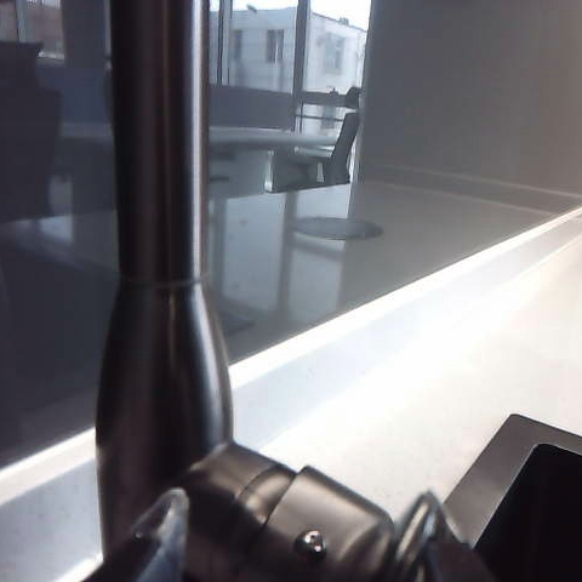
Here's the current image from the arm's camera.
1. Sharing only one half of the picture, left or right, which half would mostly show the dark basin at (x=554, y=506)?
right
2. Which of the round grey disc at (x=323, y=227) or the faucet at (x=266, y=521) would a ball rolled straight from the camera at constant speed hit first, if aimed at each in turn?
the faucet
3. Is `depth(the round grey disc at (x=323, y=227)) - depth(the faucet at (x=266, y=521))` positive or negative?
positive
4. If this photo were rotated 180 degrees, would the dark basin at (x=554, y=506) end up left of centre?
yes
